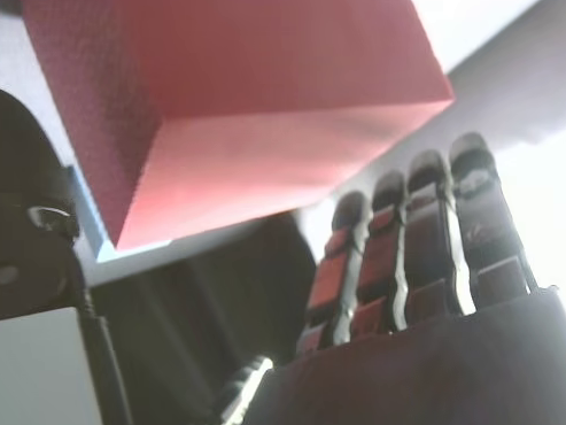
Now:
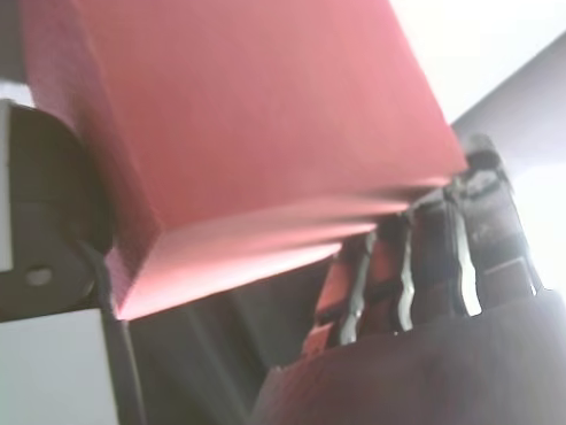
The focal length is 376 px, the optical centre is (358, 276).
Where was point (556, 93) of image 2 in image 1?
[514, 69]
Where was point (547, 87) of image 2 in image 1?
[506, 63]
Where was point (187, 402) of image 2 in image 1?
[145, 378]
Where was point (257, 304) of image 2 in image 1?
[217, 279]
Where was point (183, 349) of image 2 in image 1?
[138, 324]
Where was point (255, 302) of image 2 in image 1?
[215, 276]
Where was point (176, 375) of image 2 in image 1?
[131, 350]
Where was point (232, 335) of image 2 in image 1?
[191, 310]
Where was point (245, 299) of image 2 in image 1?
[204, 273]
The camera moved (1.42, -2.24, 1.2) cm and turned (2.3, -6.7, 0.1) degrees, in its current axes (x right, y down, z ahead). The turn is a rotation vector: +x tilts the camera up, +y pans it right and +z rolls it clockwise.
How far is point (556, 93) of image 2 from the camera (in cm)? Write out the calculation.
Match in image 1: (514, 69)
Lens distortion: small
With the camera's turn undone = (514, 69) rotated by (-2.3, 6.7, -0.1) degrees = (564, 77)
Disparity in y = 77 - 93 = -16 px
Pixels from centre = 77 - 276 = -199 px
Depth = (focal length * move down - pixels from centre * move ahead) / disparity = (376 * (-2.24) - (-199) * 1.2) / (-16) = (-842.24 - (-238.8)) / (-16) = -603.44 / (-16) = 37.7 cm
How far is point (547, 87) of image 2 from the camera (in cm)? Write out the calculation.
Match in image 1: (506, 63)
Lens distortion: small
With the camera's turn undone = (506, 63) rotated by (-2.3, 6.7, -0.1) degrees = (555, 71)
Disparity in y = 71 - 87 = -16 px
Pixels from centre = 71 - 276 = -205 px
Depth = (focal length * move down - pixels from centre * move ahead) / disparity = (376 * (-2.24) - (-205) * 1.2) / (-16) = (-842.24 - (-246)) / (-16) = -596.24 / (-16) = 37.3 cm
